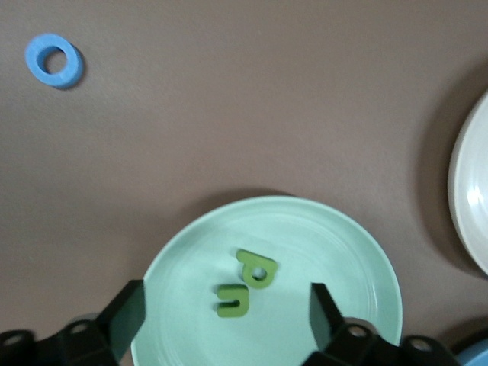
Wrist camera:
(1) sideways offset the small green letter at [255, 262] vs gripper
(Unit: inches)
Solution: That's 0.7 in right.
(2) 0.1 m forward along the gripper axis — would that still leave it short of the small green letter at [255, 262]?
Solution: No
